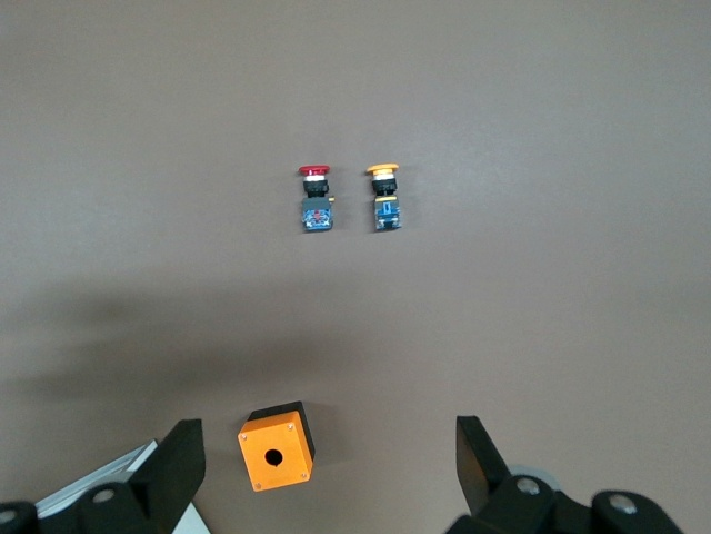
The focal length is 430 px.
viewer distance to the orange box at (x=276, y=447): 51.6 centimeters.
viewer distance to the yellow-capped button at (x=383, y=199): 50.6 centimeters.
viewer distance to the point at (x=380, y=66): 52.2 centimeters.
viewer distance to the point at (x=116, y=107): 53.6 centimeters.
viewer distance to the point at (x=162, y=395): 57.9 centimeters.
